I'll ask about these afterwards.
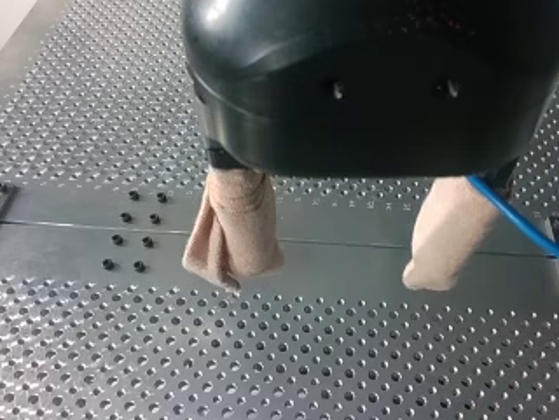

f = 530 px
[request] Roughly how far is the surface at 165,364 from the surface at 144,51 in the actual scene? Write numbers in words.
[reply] eighteen inches
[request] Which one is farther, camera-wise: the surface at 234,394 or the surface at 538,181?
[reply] the surface at 538,181
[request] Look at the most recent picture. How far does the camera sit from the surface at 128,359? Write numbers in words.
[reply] eighteen inches
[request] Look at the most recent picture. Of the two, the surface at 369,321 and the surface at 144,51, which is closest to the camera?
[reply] the surface at 369,321
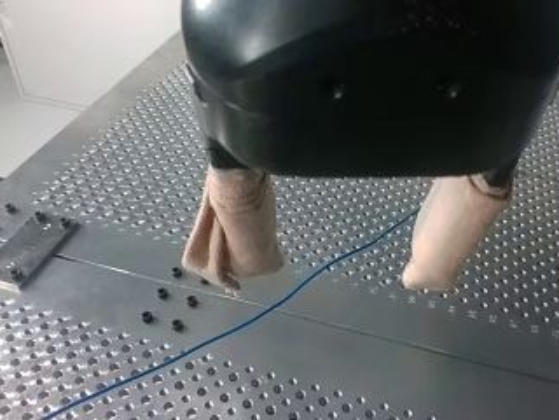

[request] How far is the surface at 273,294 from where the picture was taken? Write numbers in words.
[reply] twenty-one inches
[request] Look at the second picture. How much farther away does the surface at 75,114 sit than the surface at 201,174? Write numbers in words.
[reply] fifty-eight inches
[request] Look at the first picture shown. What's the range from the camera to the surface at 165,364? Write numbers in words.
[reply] eighteen inches
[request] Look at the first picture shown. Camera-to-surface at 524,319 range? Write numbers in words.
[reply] nineteen inches
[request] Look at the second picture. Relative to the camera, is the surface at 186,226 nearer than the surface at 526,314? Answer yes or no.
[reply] no
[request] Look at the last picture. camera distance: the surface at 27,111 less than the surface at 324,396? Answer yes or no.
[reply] no
